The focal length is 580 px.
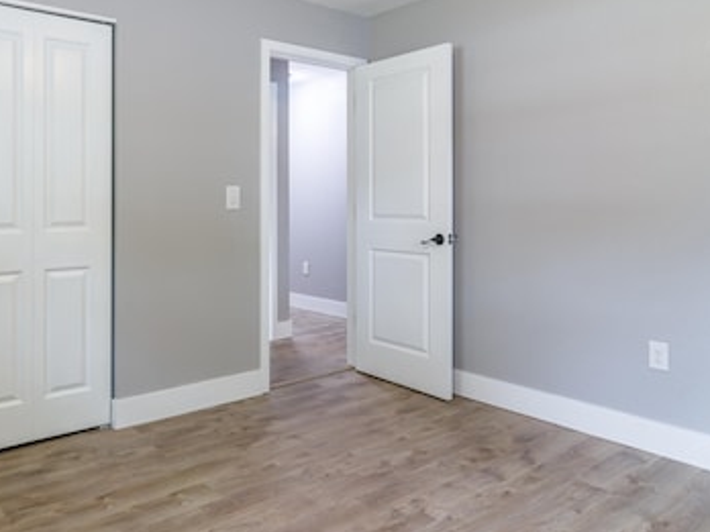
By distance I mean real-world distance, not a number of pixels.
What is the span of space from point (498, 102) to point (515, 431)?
1756mm

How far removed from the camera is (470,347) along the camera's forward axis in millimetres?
3591

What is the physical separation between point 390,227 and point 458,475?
1.59 m

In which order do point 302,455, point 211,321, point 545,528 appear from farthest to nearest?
point 211,321
point 302,455
point 545,528

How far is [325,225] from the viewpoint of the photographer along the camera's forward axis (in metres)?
6.04

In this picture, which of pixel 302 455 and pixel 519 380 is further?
pixel 519 380

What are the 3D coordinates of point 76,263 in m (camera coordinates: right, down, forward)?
(-1.38, -0.01, 2.71)

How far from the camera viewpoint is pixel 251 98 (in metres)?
3.28

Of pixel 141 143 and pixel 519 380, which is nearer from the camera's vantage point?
pixel 141 143

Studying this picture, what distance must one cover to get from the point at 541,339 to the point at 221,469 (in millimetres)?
1793

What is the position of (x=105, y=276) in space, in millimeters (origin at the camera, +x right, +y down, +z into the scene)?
(-1278, 50, 2812)

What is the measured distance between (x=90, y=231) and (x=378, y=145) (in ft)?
6.15

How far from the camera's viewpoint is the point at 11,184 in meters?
2.45

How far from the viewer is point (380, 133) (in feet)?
12.2

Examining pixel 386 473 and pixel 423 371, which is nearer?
pixel 386 473

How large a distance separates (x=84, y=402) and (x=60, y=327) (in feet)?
1.34

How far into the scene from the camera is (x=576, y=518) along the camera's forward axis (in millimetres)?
2339

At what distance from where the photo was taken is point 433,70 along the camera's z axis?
3385mm

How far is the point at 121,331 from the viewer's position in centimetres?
288

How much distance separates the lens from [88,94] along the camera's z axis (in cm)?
264

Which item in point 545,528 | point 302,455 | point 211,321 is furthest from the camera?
point 211,321

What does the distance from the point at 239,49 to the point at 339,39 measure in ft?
2.73

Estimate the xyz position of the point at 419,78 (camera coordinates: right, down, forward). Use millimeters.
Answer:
(378, -1147, 3458)
